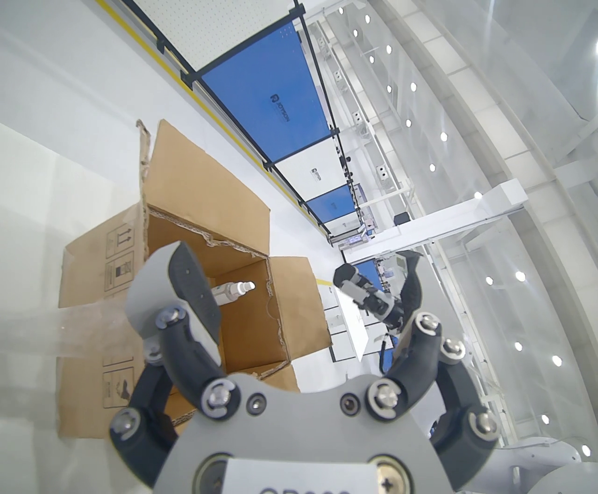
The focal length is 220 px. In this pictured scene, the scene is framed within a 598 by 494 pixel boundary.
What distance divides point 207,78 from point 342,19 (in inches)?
300.16

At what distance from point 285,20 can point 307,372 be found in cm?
321.4

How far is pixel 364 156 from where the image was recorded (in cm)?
663.3

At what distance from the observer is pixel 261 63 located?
6.311ft

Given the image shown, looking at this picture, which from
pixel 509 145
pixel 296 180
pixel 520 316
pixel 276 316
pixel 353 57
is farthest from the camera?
pixel 353 57

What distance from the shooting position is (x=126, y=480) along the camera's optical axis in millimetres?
256

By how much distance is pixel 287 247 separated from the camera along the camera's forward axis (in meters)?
3.017

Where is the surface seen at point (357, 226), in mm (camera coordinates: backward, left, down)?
(-5558, -1331, -519)

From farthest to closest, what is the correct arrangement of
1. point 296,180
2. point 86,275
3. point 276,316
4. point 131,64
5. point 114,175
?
point 296,180 > point 131,64 > point 114,175 > point 276,316 > point 86,275

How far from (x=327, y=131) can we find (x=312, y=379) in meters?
2.982

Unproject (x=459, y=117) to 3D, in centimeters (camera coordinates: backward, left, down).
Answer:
(-494.9, -358.3, -299.4)

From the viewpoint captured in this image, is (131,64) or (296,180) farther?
(296,180)

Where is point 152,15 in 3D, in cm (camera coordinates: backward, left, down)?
(-141.8, 107.3, -163.7)

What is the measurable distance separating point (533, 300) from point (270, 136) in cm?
655.4

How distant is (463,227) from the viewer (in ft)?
16.125

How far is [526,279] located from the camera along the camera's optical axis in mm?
4856

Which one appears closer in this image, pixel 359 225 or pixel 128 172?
pixel 128 172

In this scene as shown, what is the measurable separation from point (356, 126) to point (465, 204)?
3.661 m

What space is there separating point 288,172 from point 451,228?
13.025 ft

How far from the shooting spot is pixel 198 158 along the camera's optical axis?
346 mm

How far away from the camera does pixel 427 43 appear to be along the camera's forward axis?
4.853 metres

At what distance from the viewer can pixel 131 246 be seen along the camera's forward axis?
0.238 meters

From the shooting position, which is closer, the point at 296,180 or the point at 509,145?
the point at 296,180
